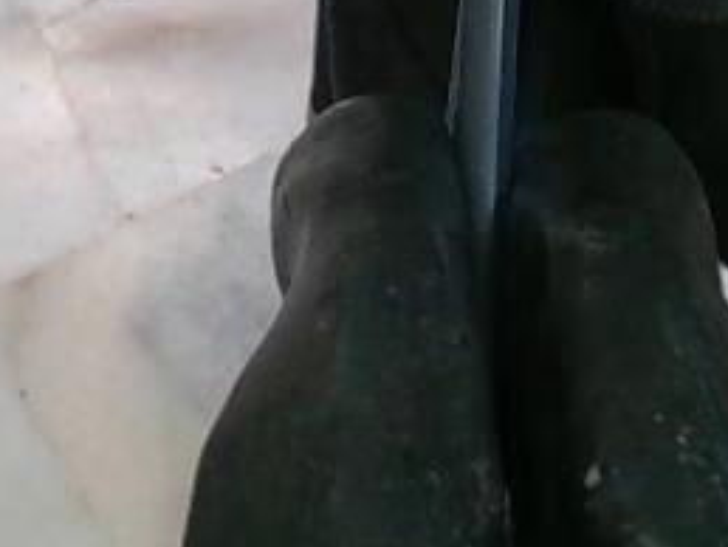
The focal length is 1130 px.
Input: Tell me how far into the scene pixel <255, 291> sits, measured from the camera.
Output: Close to 33.4 inches.
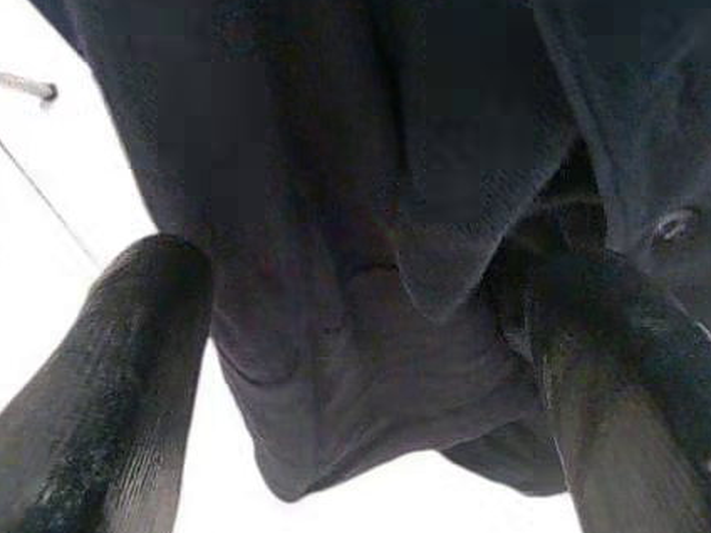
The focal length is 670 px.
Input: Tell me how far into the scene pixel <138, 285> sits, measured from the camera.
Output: Close to 3.1 inches.
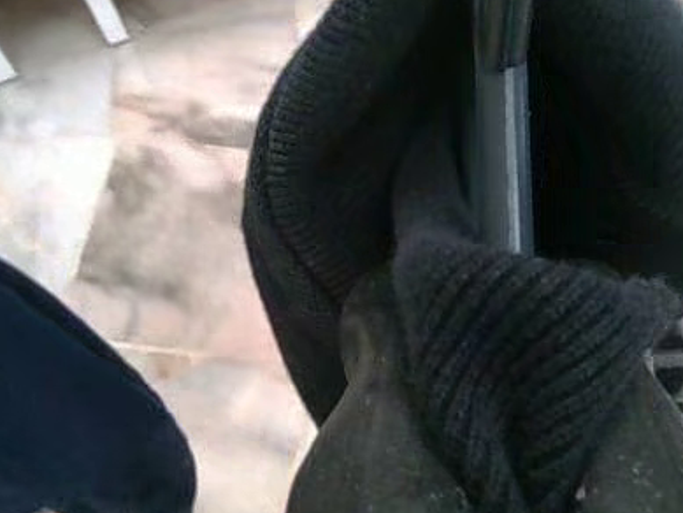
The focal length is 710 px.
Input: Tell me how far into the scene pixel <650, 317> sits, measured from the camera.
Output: Close to 2.3 inches.
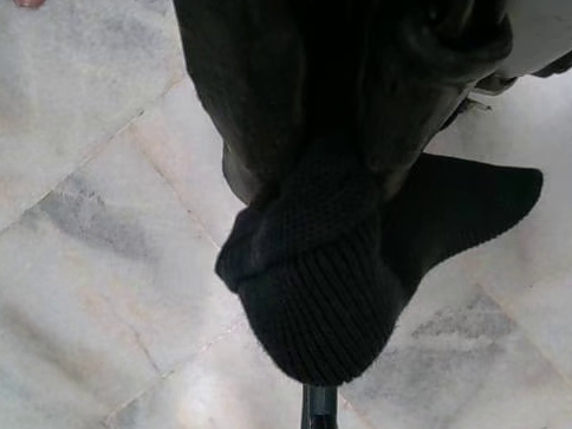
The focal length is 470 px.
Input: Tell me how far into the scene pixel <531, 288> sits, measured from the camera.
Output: Close to 22.8 inches.
